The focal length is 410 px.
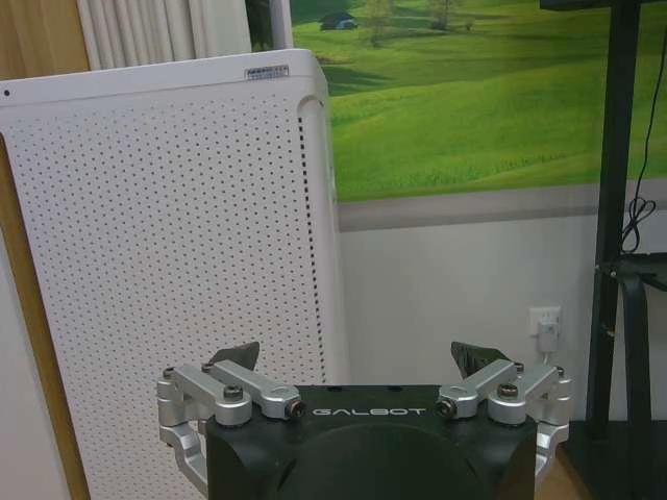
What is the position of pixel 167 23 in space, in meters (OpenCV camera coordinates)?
(-0.400, -0.545, 0.949)

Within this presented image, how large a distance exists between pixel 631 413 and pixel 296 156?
920 mm

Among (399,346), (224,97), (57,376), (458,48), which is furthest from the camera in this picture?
(399,346)

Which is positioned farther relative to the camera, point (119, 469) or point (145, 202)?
point (119, 469)

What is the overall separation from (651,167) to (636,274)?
333 mm

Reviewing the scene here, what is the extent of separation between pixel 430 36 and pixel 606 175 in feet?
1.773

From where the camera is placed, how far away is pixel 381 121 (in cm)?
107.9

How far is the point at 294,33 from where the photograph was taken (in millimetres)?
1047

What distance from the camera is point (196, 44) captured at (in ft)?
3.130

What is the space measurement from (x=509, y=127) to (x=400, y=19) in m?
0.388

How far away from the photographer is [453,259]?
1149 millimetres

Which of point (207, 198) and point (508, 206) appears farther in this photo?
point (508, 206)

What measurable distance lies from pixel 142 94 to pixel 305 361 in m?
0.526

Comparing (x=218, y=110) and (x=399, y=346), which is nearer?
(x=218, y=110)

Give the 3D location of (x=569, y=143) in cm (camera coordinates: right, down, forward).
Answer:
(59.7, -29.1, 105.1)

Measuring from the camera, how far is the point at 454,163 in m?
1.087

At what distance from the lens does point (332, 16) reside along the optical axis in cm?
103.1

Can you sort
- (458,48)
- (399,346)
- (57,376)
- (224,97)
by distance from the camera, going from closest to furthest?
(224,97) < (57,376) < (458,48) < (399,346)

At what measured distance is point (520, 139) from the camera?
105.9 centimetres

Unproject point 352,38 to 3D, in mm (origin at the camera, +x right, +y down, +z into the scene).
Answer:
(38, -556, 1038)

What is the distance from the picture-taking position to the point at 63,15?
89.2 cm

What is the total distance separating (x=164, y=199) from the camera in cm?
68.8

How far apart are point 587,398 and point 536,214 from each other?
20.56 inches
